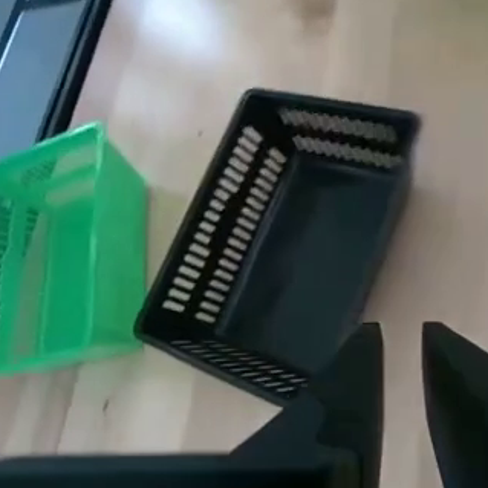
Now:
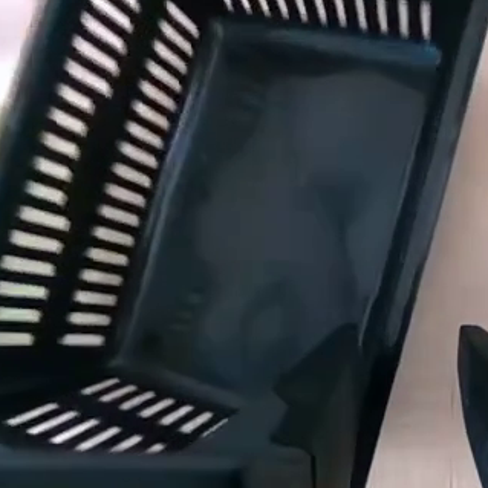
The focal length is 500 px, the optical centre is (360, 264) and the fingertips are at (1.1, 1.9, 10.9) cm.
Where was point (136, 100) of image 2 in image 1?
[248, 196]
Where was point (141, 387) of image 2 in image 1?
[230, 345]
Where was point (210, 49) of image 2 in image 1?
[290, 171]
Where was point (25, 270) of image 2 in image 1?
[187, 274]
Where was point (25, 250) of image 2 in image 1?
[188, 264]
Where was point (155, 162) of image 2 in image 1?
[254, 227]
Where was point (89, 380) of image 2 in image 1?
[206, 337]
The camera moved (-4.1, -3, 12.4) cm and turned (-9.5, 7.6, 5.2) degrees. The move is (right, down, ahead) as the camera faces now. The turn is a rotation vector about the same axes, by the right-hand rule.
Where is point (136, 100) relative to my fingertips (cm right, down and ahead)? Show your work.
In image 1: (248, 196)
Lens distortion: small, but the shift is too small to rely on once the turn is undone
Depth: about 15.4 cm
Right of the camera = (x - centre x) * depth / focal length = (136 - 360) * 15.4 / 500 = -6.9 cm
Down from the camera = (y - centre y) * depth / focal length = (100 - 264) * 15.4 / 500 = -5.1 cm
Offset = (right, down, depth) - fingertips = (-6.9, -5.1, 15.4) - (1.1, 1.9, 10.9) = (-8.0, -7.0, 4.5) cm
Between the fingers? no
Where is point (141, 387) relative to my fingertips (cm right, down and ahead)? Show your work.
In image 1: (230, 345)
Lens distortion: small
Corrected for the turn = (230, 345) rotated by (9.5, -7.6, -5.2) degrees = (163, 278)
Disparity in y = 278 - 387 = -109 px
Pixels from centre = 278 - 264 = 14 px
Depth = (focal length * move down - pixels from centre * move ahead) / disparity = (500 * (-3) - 14 * 12.4) / (-109) = (-1500 - 173.6) / (-109) = -1673.6 / (-109) = 15.4 cm
Right of the camera = (x - centre x) * depth / focal length = (141 - 360) * 15.4 / 500 = -6.7 cm
Down from the camera = (y - centre y) * depth / focal length = (387 - 264) * 15.4 / 500 = 3.8 cm
Offset = (right, down, depth) - fingertips = (-6.7, 3.8, 15.4) - (1.1, 1.9, 10.9) = (-7.8, 1.9, 4.5) cm
Between the fingers? no
